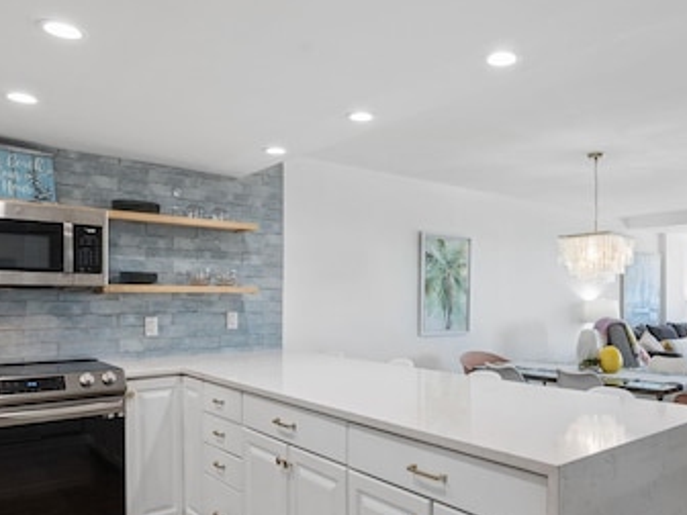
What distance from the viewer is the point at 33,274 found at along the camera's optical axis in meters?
3.30

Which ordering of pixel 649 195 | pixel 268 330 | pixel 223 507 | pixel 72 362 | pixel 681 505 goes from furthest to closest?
1. pixel 649 195
2. pixel 268 330
3. pixel 72 362
4. pixel 223 507
5. pixel 681 505

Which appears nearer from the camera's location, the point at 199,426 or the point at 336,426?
the point at 336,426

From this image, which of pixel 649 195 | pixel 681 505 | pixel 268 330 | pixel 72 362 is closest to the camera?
pixel 681 505

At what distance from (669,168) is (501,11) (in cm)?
345

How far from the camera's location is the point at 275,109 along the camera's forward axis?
9.59 feet

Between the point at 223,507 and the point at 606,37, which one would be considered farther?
the point at 223,507

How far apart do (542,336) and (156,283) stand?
13.4ft

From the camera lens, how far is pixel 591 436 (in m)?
1.47

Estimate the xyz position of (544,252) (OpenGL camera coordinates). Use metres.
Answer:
(2.23, 0.06, -6.36)

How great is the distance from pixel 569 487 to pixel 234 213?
3.35m

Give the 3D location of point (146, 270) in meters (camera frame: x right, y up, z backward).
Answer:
(-1.15, -0.10, -3.90)

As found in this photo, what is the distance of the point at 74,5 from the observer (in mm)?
2088

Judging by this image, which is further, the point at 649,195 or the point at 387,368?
the point at 649,195

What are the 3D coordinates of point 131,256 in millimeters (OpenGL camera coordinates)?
(-1209, -12, -3852)

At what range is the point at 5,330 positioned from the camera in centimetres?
350

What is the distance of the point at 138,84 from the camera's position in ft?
8.97

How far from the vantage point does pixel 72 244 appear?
3.40 metres

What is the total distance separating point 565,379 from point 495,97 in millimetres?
1977

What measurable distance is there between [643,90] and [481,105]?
86 centimetres

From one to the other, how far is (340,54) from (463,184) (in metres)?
3.38

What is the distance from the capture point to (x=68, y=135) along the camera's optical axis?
11.4 feet

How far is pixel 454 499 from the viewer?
1.50 metres
